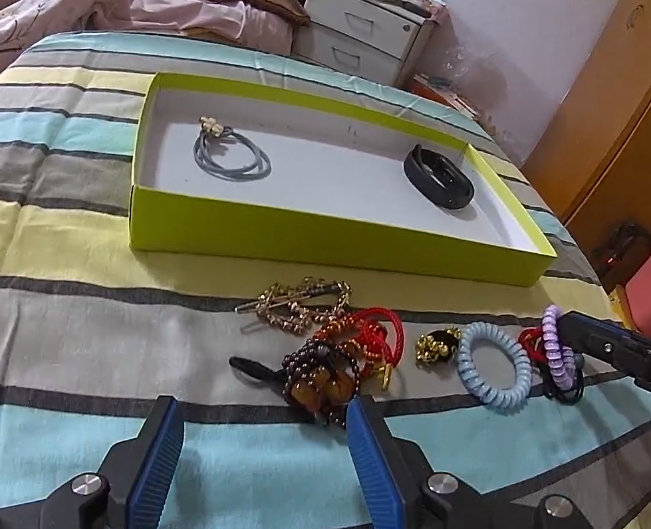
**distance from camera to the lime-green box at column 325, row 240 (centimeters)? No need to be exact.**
20cm

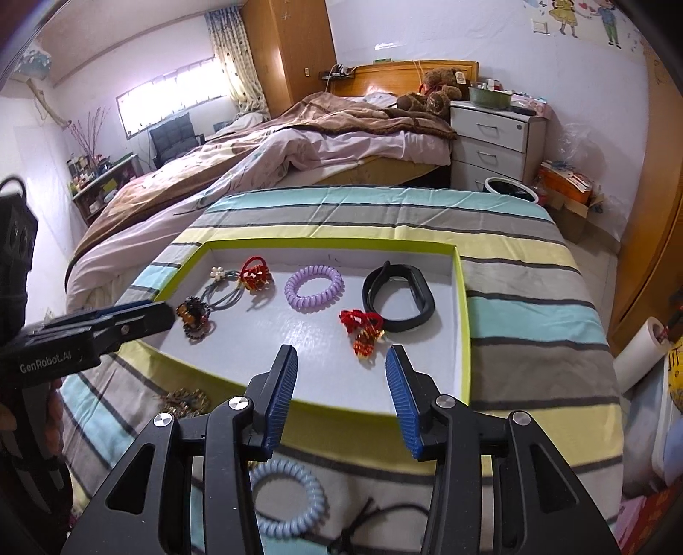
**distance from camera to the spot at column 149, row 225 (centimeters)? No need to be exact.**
59cm

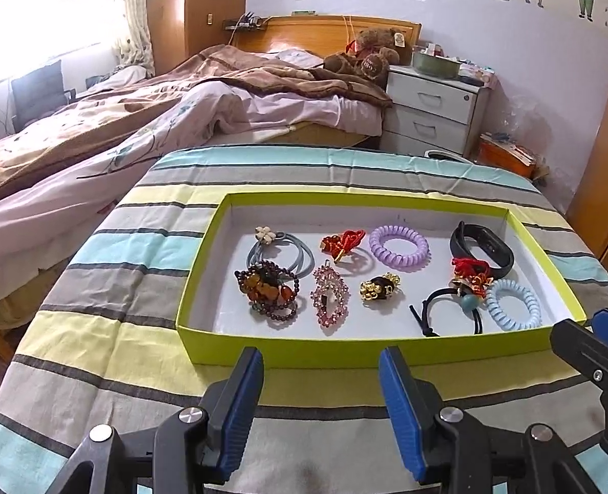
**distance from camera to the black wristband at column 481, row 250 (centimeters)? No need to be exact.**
27cm

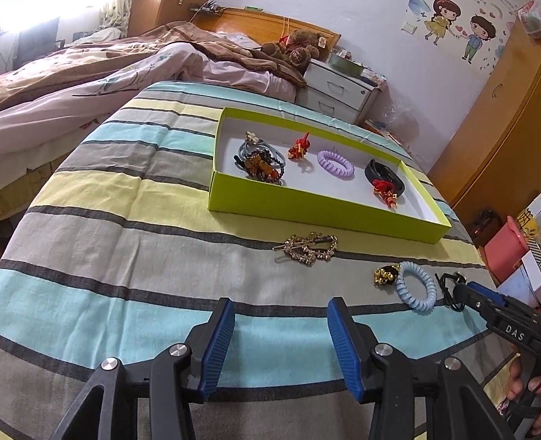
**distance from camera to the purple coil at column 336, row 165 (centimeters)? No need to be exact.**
31cm

